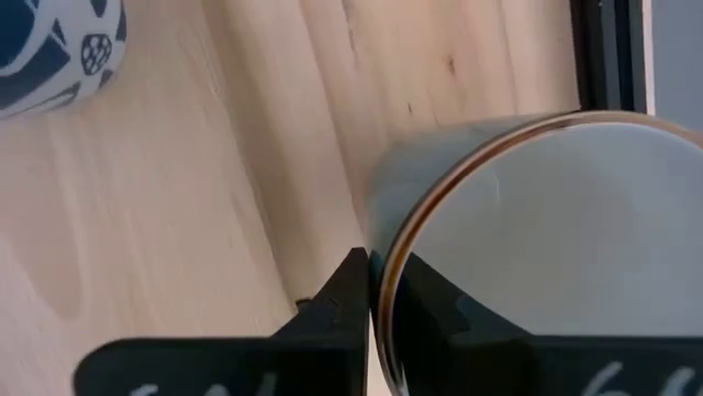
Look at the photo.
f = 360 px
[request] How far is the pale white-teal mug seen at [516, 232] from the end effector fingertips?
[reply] 2.0 inches
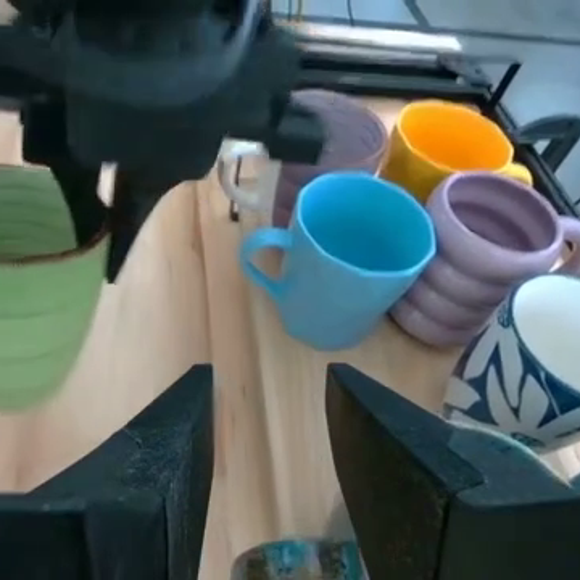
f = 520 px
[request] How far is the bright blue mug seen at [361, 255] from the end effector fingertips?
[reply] 10.8 inches
